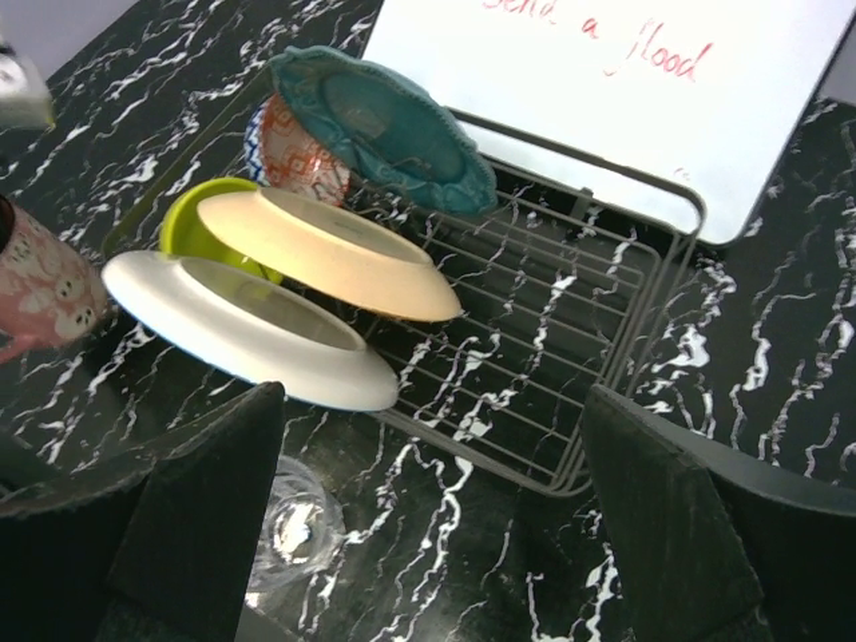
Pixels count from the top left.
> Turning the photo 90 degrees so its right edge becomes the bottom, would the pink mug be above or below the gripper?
Above
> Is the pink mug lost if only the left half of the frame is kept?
No
